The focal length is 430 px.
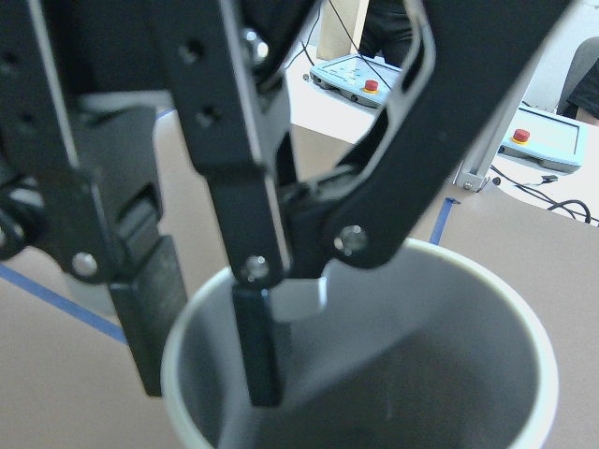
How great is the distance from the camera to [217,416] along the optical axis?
4.85 inches

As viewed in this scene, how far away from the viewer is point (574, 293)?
43.1 centimetres

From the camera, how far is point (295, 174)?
0.105 meters

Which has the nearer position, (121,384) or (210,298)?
(210,298)

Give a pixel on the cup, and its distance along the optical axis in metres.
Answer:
(440, 364), 0.136 metres

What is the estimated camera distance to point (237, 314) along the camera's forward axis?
94 millimetres

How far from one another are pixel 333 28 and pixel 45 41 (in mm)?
1168

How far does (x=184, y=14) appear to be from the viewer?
62 millimetres

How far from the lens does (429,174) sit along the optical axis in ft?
0.246

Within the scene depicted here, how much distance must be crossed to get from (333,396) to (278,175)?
91 millimetres

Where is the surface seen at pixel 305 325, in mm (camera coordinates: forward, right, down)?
(139, 2, 33)

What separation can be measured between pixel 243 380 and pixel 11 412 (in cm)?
22.8

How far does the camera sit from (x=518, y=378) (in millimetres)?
108

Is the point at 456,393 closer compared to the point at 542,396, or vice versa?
the point at 542,396

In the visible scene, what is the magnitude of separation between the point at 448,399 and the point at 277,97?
0.356 feet

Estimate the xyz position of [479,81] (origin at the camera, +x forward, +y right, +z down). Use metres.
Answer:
(0.066, 0.027, -0.021)

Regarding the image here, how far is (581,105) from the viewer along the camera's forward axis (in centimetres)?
123.5

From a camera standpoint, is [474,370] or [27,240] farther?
[474,370]
